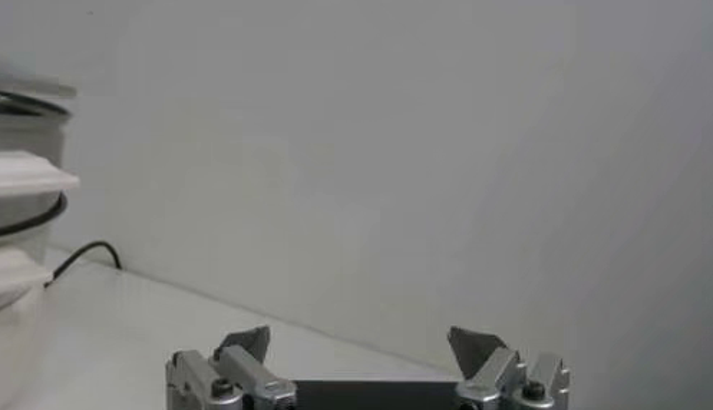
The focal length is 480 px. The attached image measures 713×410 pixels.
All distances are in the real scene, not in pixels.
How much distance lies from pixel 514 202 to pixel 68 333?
47.4 centimetres

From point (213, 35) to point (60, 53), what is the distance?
0.735ft

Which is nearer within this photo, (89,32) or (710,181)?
(710,181)

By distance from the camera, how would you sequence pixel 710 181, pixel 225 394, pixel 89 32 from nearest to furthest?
pixel 225 394, pixel 710 181, pixel 89 32

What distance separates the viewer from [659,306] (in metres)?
0.501

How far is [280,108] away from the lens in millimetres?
566

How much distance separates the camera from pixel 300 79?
1.828 feet

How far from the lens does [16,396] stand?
34.3cm

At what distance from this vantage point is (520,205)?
0.519 m

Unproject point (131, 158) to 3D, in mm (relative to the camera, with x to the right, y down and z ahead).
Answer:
(-297, -61, 617)

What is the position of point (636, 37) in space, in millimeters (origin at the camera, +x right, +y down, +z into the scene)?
(272, -162, 479)

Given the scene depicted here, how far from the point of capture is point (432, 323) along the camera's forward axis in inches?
21.82

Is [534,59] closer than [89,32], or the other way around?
[534,59]

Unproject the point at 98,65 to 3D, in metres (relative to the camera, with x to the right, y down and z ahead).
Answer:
(-0.336, -0.181, 0.612)

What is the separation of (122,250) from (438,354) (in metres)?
0.438

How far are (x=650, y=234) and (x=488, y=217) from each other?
0.529 feet

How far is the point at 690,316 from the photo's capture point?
496 mm

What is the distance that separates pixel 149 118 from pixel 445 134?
37.2 cm

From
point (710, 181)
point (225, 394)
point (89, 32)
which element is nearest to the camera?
point (225, 394)

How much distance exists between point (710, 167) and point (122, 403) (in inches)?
22.76

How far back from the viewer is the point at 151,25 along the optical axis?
1.938ft

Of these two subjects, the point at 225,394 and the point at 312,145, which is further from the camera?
the point at 312,145

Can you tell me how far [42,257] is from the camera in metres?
0.327
